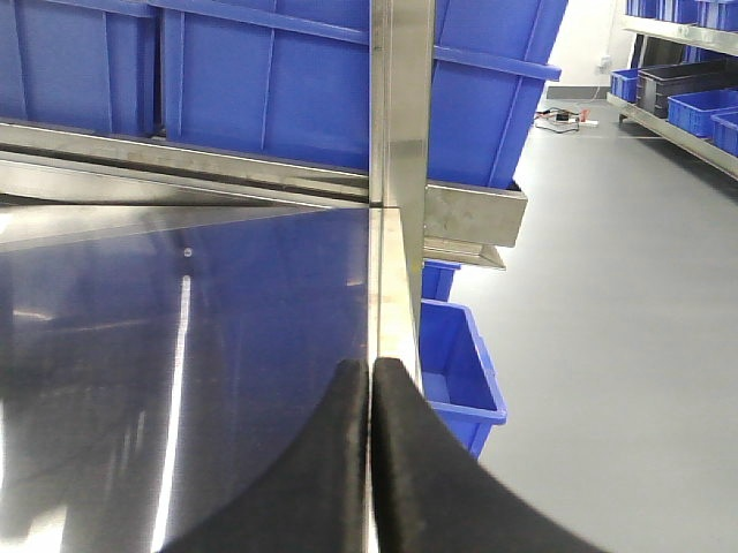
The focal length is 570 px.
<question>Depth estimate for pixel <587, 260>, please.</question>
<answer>220.1 cm.</answer>
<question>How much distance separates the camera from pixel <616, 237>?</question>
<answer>238.5 cm.</answer>
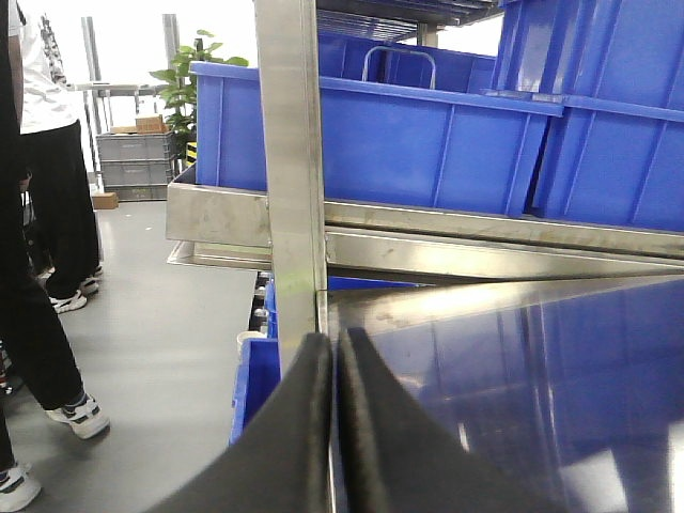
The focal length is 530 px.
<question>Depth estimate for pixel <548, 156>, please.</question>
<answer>72.4 cm.</answer>
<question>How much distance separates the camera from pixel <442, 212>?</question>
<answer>66.4 cm.</answer>
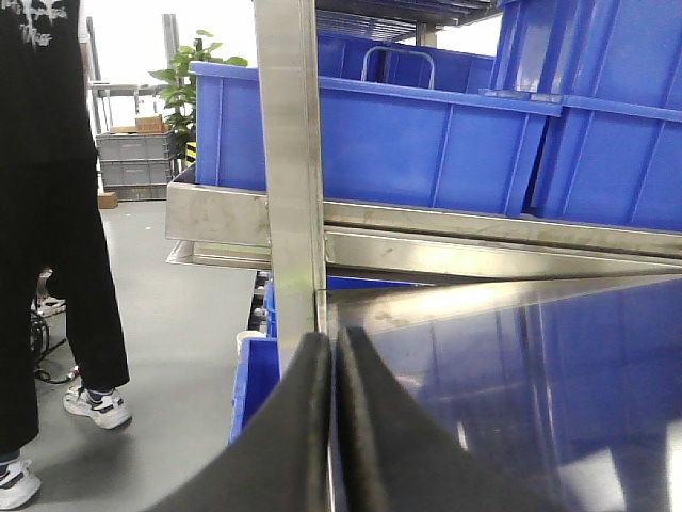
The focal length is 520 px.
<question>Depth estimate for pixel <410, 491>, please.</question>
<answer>6.2 cm.</answer>
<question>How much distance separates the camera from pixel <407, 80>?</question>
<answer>115.5 cm.</answer>
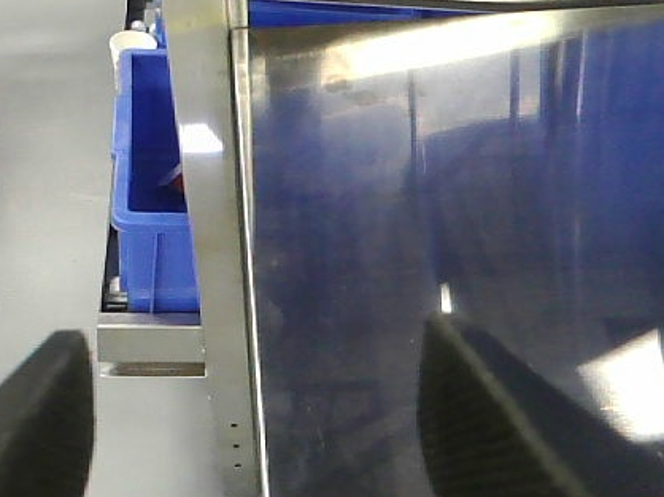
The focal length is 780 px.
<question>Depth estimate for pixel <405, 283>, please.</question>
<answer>40.7 cm.</answer>
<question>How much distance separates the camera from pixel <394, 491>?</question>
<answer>33.0 cm.</answer>
